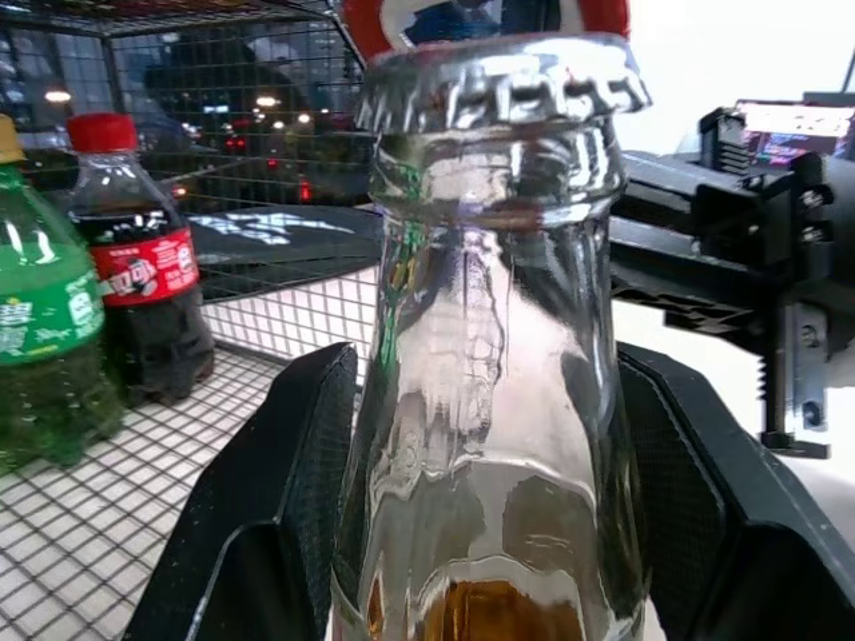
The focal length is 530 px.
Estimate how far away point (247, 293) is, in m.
0.481
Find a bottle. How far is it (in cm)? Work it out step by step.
Location: (135, 233)
Edge pixels: (97, 113), (181, 399)
Span in pixels = sqrt((181 - 97)^2 + (399 - 113)^2) = 298 px
Real span: about 16.0 cm
Depth = focal length * real span / span in pixels = 530 * 16.0 / 298 = 28.5 cm
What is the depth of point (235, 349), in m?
0.377
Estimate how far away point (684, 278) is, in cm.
13.8
